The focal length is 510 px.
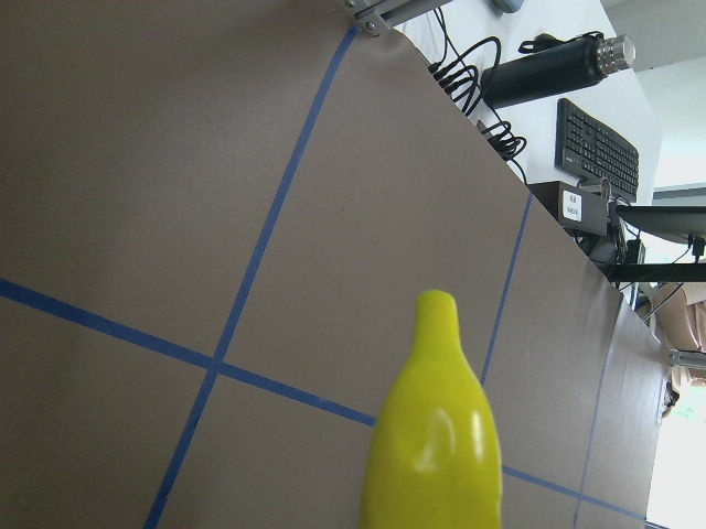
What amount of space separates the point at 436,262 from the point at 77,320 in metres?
0.399

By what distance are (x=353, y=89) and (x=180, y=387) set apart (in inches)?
13.02

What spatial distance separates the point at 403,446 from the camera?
0.404 ft

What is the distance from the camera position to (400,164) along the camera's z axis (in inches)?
22.65

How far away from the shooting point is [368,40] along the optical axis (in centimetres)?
53.6

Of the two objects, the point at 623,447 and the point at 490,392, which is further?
the point at 623,447

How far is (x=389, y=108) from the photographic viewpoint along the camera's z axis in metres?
0.561

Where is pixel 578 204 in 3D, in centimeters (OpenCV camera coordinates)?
(43.3, -12.0, 98.3)

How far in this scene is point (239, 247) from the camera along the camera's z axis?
0.436m

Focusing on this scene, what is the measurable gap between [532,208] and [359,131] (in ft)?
1.213

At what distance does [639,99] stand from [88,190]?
1529 mm

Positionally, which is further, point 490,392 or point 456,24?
point 456,24

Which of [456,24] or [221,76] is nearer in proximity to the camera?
[221,76]

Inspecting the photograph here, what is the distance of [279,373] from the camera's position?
18.34 inches

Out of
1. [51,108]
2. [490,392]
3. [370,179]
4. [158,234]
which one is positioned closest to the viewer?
[51,108]

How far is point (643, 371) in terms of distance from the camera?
113.6 centimetres

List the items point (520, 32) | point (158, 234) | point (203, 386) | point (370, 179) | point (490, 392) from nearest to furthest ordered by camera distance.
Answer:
point (158, 234)
point (203, 386)
point (370, 179)
point (490, 392)
point (520, 32)

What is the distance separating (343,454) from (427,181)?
0.321 meters

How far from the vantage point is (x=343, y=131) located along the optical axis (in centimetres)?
51.5

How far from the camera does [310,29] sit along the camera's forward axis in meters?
0.484

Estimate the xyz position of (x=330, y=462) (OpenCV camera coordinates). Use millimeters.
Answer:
(-22, 195, 509)

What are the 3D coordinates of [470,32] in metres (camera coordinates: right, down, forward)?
(0.194, -0.386, 0.842)

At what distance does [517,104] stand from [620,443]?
0.716 metres
